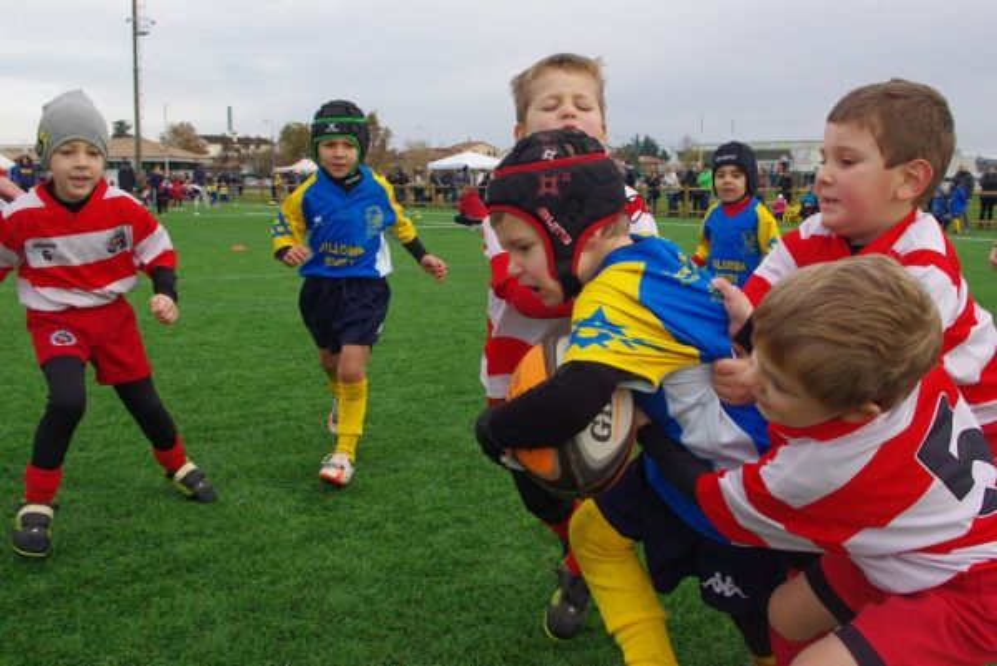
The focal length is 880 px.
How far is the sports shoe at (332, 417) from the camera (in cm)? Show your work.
Opposite edges: (332, 399), (332, 436)
True size across the view ≈ 24.3 cm
Size in the image = 436 - 399 = 37 px
Distance from the camera = focal length · true size / size in the image = 880 · 24.3 / 37 = 577.9 cm
